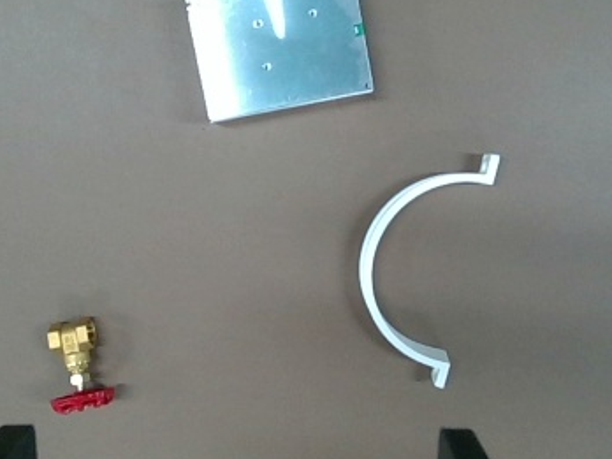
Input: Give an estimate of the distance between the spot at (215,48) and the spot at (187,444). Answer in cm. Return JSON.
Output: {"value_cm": 34.1}
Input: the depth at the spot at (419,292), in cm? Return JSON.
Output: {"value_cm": 59.2}
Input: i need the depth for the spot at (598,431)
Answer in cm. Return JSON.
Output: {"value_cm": 62.0}
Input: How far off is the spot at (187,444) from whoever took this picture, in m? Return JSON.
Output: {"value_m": 0.602}
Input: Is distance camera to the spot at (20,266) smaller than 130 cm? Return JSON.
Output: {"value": true}
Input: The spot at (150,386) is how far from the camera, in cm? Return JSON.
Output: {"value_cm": 59.3}
